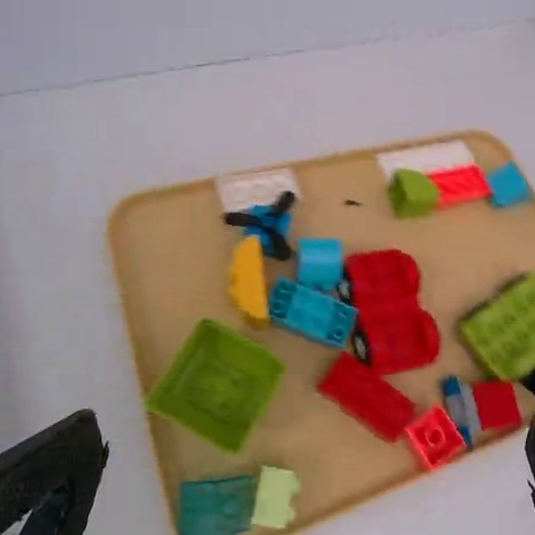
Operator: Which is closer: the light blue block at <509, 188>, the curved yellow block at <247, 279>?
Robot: That would be the curved yellow block.
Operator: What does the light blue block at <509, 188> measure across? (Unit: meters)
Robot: About 0.03 m, judging by the image.
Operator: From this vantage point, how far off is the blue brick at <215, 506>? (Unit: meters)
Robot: 0.27 m from the camera.
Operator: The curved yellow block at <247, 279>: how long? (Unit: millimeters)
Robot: It's about 60 mm long.
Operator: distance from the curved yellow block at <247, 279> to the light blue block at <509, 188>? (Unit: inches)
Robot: Looks like 10 in.
